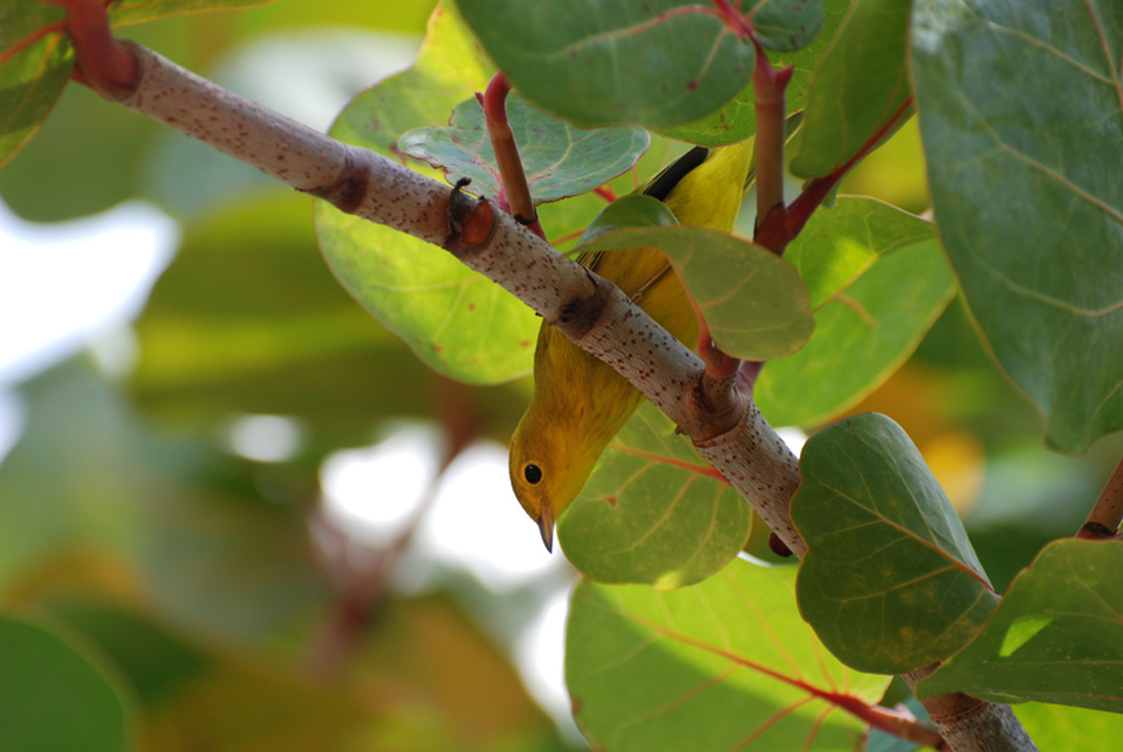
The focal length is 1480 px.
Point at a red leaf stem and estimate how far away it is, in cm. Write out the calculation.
Position in the image: (508, 153)
Edges: (492, 79), (538, 236)
Apparent size = sqrt((538 - 492)^2 + (236 - 79)^2) = 164 px
True size ≈ 3.9 cm
Distance from the camera = focal length * true size / apparent size = 1480 * 3.9 / 164 = 35.2 cm
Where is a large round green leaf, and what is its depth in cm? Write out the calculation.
Position in the image: (885, 552)
Edges: (840, 423), (924, 664)
Apparent size = sqrt((924 - 840)^2 + (664 - 423)^2) = 255 px
True size ≈ 6.3 cm
Distance from the camera = focal length * true size / apparent size = 1480 * 6.3 / 255 = 36.6 cm
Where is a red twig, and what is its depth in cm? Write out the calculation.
Position in the image: (769, 149)
Edges: (758, 45), (775, 253)
Apparent size = sqrt((775 - 758)^2 + (253 - 45)^2) = 209 px
True size ≈ 4.6 cm
Distance from the camera = focal length * true size / apparent size = 1480 * 4.6 / 209 = 32.6 cm
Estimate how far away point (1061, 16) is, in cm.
32.7
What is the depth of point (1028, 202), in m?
0.32
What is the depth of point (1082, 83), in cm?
32.8
